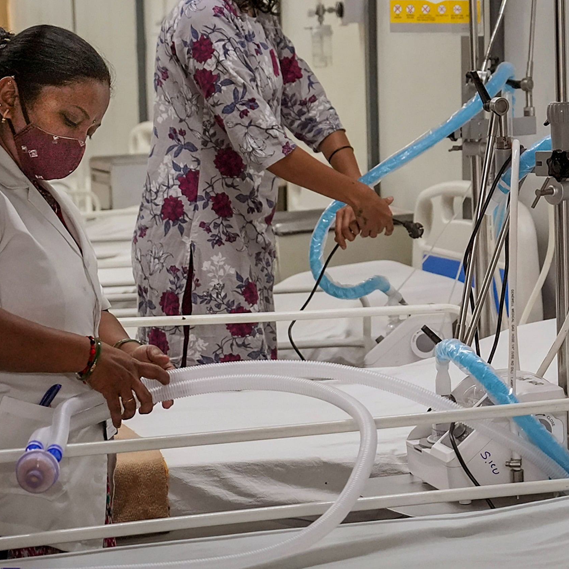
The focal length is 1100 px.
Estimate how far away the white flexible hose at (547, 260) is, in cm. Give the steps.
Edge pixels: (553, 207), (520, 325)
True size: about 22.4 cm
Apparent size = sqrt((553 - 520)^2 + (325 - 207)^2) = 123 px
Depth = focal length * true size / apparent size = 1100 * 22.4 / 123 = 200.3 cm
